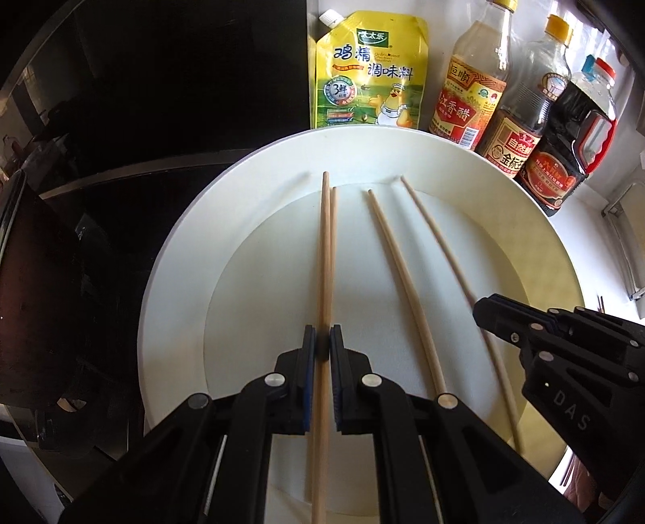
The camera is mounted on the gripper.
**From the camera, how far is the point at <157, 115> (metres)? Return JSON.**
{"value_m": 0.195}

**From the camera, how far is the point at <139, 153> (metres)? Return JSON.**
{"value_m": 0.244}

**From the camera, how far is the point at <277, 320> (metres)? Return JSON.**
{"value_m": 0.156}

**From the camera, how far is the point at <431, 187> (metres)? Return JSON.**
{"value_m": 0.196}

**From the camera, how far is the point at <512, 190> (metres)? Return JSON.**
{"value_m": 0.148}

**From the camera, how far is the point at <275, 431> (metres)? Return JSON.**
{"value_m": 0.066}

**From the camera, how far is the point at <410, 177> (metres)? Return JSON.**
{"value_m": 0.196}

